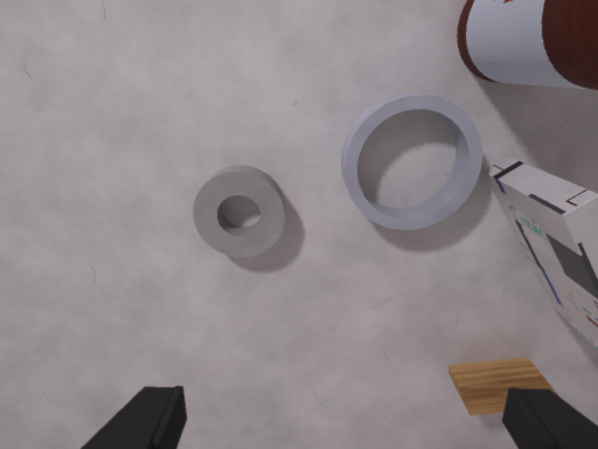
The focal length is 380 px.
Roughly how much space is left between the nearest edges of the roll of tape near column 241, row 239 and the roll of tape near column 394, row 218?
0.047 m
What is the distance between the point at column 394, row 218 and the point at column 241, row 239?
0.113 m
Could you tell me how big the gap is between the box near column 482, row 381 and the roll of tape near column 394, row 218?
0.155 m
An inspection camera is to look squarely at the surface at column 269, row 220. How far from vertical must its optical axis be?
0 deg
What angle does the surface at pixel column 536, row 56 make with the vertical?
0 deg
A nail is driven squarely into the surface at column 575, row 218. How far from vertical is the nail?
1 deg
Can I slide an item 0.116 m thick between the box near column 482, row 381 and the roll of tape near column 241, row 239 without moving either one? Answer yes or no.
yes
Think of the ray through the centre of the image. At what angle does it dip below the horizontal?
68 deg
